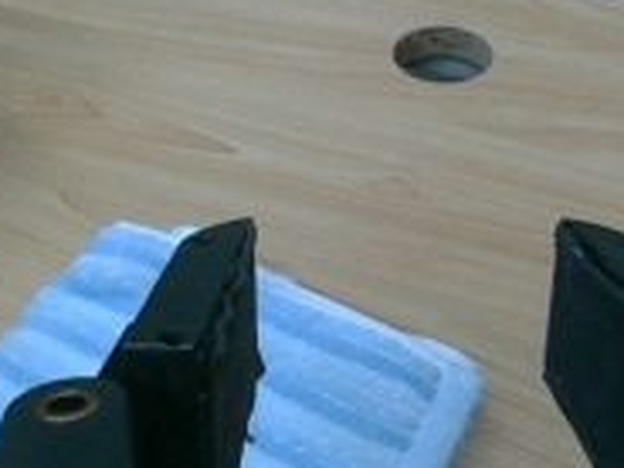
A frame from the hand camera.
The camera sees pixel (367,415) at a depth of 0.214 m.
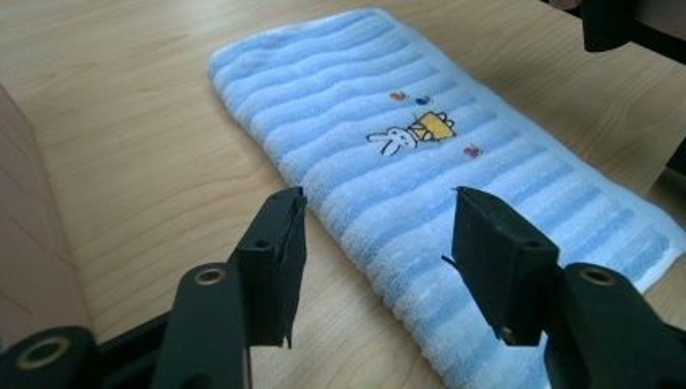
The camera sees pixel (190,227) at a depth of 0.178 m.
